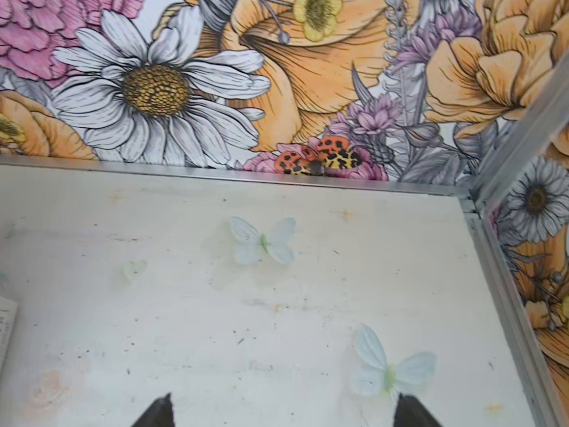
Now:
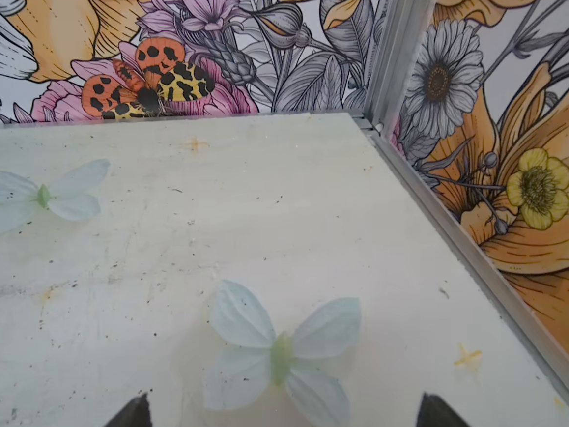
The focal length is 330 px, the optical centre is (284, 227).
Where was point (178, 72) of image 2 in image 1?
[340, 154]
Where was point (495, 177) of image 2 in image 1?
[557, 290]
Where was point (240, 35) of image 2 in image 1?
[389, 137]
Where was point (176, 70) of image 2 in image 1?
[339, 152]
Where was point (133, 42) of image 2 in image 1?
[318, 137]
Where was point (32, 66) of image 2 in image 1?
[254, 144]
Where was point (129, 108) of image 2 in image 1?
[301, 169]
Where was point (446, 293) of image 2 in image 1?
[492, 366]
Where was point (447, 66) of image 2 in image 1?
[546, 193]
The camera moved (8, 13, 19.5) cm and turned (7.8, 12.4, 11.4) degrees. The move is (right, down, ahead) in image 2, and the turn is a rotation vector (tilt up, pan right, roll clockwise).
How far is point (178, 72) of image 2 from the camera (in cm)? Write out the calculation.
In image 1: (340, 154)
Lens distortion: small, but non-square pixels can throw off triangulation
Depth ≈ 39.6 cm
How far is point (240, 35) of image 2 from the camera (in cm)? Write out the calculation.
In image 1: (389, 137)
Lens distortion: small, but non-square pixels can throw off triangulation
Depth ≈ 38.6 cm
